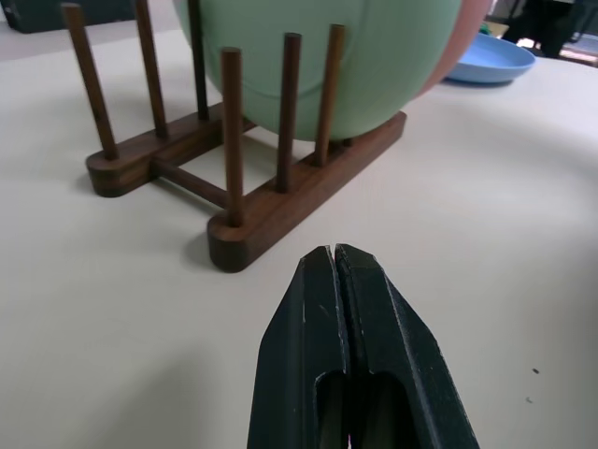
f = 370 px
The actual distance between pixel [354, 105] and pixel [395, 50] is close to 3 centimeters.
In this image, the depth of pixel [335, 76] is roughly 17 centimeters.
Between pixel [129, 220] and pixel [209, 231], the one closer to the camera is pixel [209, 231].
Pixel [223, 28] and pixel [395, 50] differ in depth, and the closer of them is pixel [395, 50].
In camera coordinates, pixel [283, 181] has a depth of 18 centimeters.
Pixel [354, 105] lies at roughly 19 centimeters from the camera.
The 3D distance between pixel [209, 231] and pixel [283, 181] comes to 4 centimeters.
